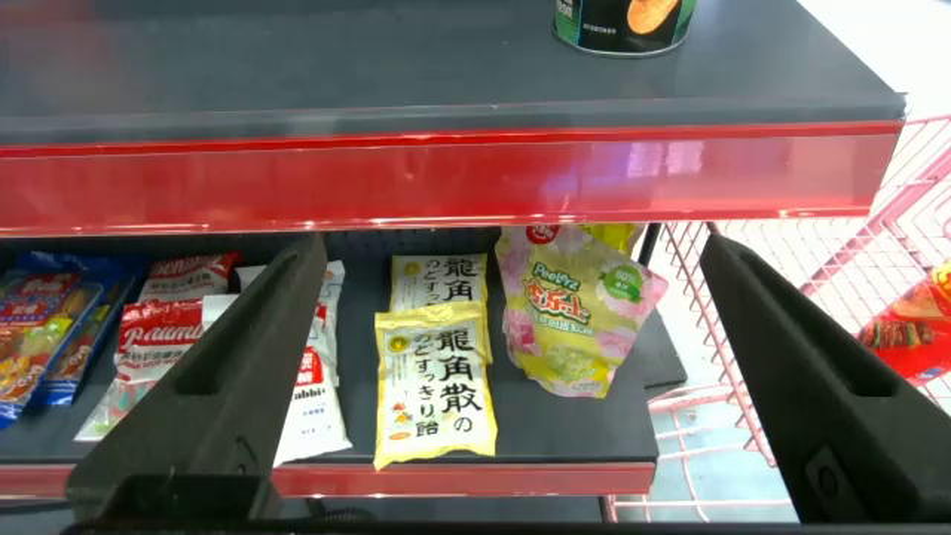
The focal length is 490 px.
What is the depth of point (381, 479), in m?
0.48
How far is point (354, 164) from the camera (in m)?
0.20
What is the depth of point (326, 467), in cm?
47.9
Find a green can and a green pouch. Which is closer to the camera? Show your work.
Green can: pixel (624, 23), depth ~ 22.0 cm
Green pouch: pixel (572, 320), depth ~ 46.1 cm
Compare the depths: 22.0 < 46.1
Closer: green can
